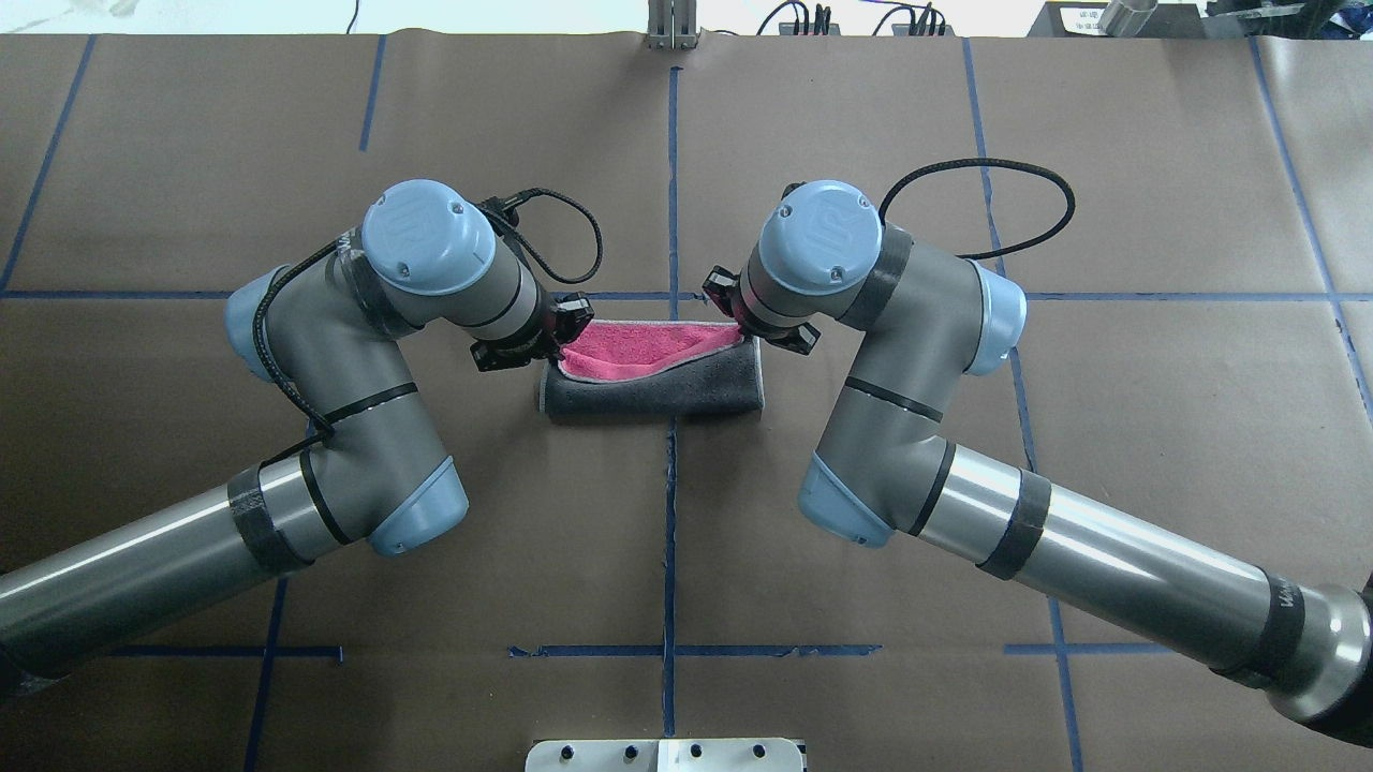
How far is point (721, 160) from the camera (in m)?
0.972
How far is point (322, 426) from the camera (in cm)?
52.7
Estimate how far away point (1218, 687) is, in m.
0.748
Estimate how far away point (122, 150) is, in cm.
96.6
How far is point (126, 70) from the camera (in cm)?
101.7
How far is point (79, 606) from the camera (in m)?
0.470
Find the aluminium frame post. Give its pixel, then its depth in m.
(672, 24), 0.992 m
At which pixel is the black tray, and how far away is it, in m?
(1068, 17), 1.102 m
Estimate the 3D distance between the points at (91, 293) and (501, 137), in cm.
51.9
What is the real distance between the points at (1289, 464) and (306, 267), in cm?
99.2
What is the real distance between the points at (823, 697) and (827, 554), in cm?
13.9
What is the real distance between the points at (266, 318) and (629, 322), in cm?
43.2
